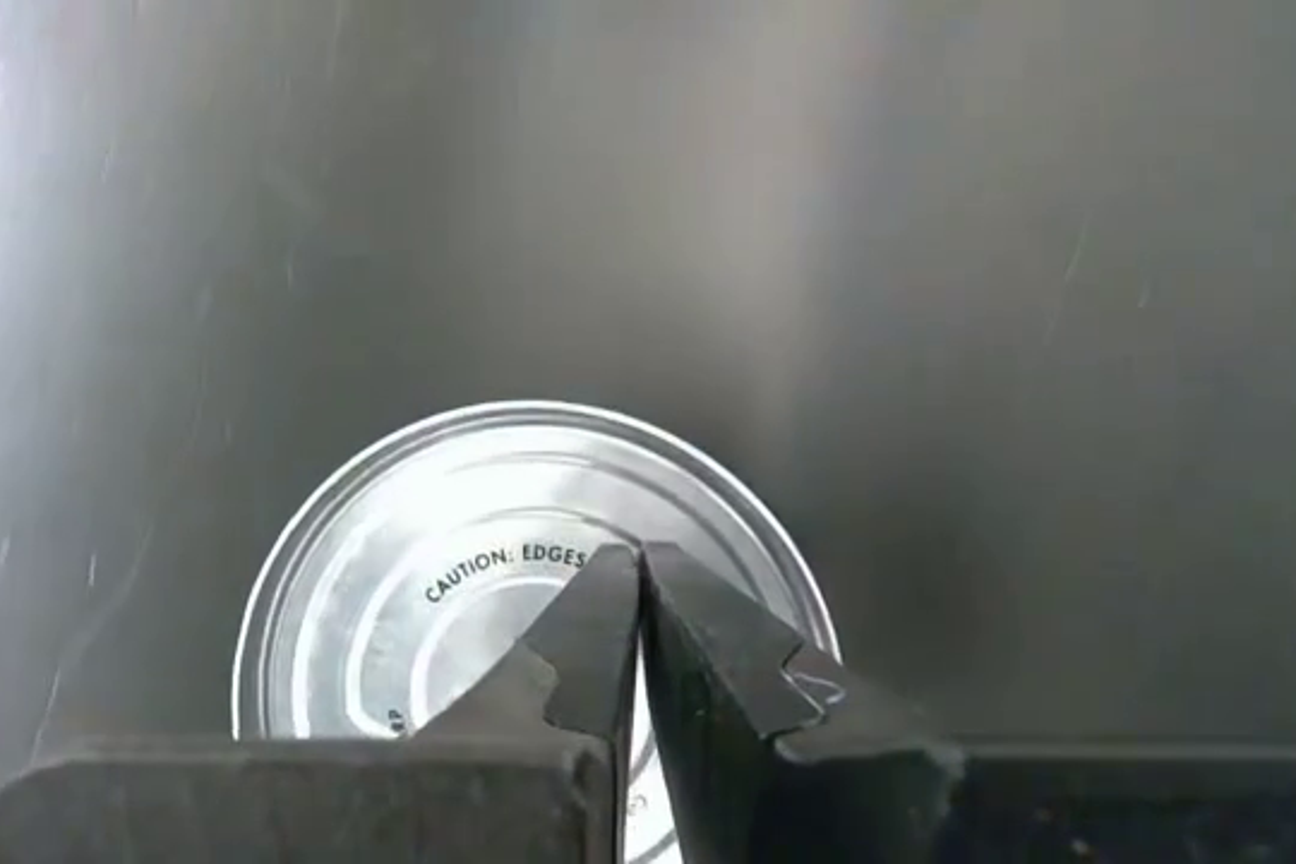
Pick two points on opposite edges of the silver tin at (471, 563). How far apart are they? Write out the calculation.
True span ≈ 9.6 cm
Edges: (248, 605), (767, 509)
Span in the image = √((767 − 248)² + (605 − 509)²) = 528 px
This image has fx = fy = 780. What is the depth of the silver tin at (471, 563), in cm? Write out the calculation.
Distance from the camera = focal length × true span / span in the image = 780 × 9.6 / 528 = 14.2 cm
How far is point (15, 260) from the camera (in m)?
0.148
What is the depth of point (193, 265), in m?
0.145
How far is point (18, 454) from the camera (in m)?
0.149
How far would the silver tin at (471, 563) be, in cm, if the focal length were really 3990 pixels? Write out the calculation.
Distance from the camera = focal length × true span / span in the image = 3990 × 9.6 / 528 = 72.5 cm
